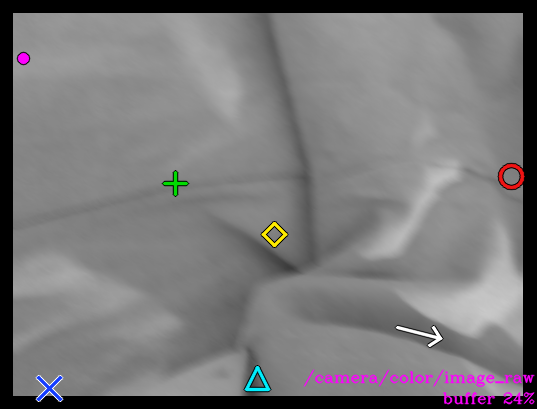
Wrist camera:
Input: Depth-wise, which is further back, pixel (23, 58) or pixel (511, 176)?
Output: Pixel (511, 176).
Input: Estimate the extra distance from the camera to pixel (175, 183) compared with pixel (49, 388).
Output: 0.027 meters.
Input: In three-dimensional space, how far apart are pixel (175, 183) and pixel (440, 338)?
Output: 0.086 meters.
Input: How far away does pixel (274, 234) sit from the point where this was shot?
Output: 0.126 meters.
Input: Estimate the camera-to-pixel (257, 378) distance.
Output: 0.076 meters.
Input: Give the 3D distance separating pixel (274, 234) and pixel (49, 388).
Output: 0.073 meters.
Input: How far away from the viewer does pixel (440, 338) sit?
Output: 0.107 meters.
